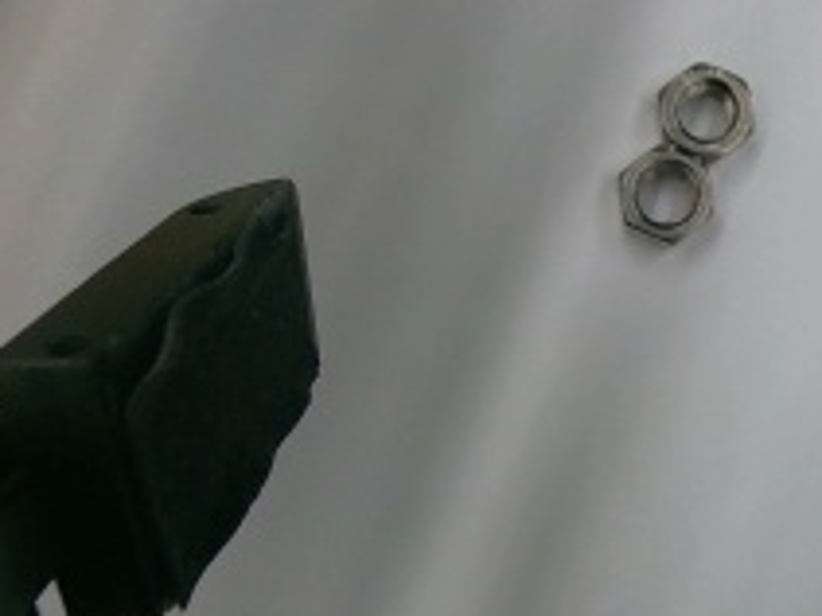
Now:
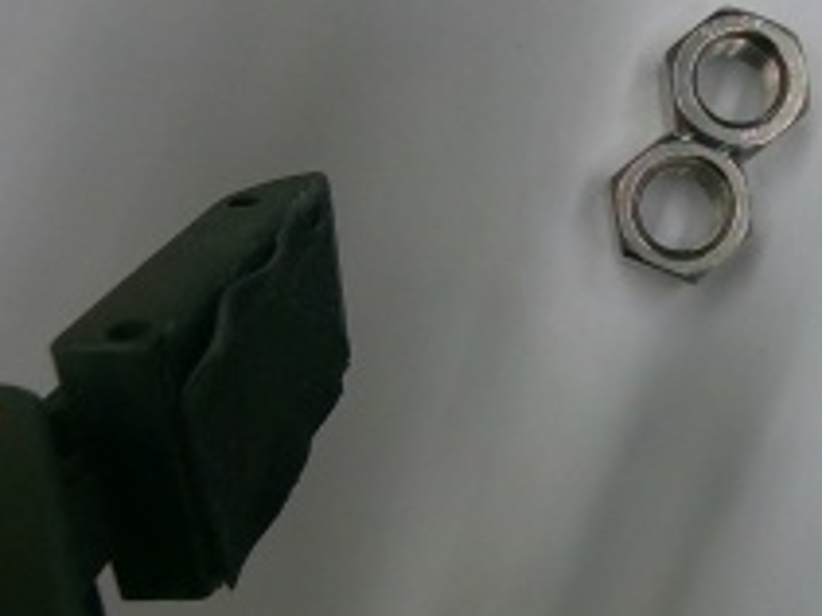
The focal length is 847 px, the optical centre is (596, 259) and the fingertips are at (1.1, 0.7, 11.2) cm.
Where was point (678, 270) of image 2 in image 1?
[664, 235]
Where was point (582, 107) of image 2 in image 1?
[600, 125]
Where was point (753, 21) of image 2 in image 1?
[717, 72]
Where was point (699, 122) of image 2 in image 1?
[679, 139]
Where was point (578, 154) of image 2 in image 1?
[598, 156]
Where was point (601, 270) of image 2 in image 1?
[613, 237]
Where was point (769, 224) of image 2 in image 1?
[728, 208]
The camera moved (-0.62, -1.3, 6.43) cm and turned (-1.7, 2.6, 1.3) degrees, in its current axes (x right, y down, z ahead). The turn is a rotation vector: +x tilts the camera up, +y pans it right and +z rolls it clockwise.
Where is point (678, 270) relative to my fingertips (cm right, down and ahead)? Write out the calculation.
In image 1: (664, 235)
Lens distortion: small
With the camera's turn undone = (664, 235) rotated by (1.7, -2.6, -1.3) degrees = (625, 209)
Shift in y = 209 - 270 = -61 px
Pixels from centre = 209 - 259 = -50 px
Depth = (focal length * move down - pixels from centre * move ahead) / shift = (847 * (-1.3) - (-50) * 6.43) / (-61) = (-1101.1 - (-321.5)) / (-61) = -779.6 / (-61) = 12.8 cm
Right of the camera = (x - centre x) * depth / focal length = (678 - 596) * 12.8 / 847 = 1.2 cm
Down from the camera = (y - centre y) * depth / focal length = (270 - 259) * 12.8 / 847 = 0.2 cm
From the fingertips = (right, down, depth) - fingertips = (1.2, 0.2, 12.8) - (1.1, 0.7, 11.2) = (0.1, -0.5, 1.6) cm
Between the fingers? no
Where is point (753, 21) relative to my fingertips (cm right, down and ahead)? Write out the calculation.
In image 1: (717, 72)
Lens distortion: small
With the camera's turn undone = (717, 72) rotated by (1.7, -2.6, -1.3) degrees = (674, 44)
Shift in x = 674 - 753 = -79 px
Pixels from centre = 674 - 596 = 78 px
Depth = (focal length * move right - pixels from centre * move ahead) / shift = (847 * (-0.62) - 78 * 6.43) / (-79) = (-525.14 - 501.54) / (-79) = -1026.68 / (-79) = 13.0 cm
Right of the camera = (x - centre x) * depth / focal length = (753 - 596) * 13.0 / 847 = 2.4 cm
Down from the camera = (y - centre y) * depth / focal length = (21 - 259) * 13.0 / 847 = -3.7 cm
From the fingertips = (right, down, depth) - fingertips = (2.4, -3.7, 13.0) - (1.1, 0.7, 11.2) = (1.3, -4.4, 1.8) cm
Between the fingers? no
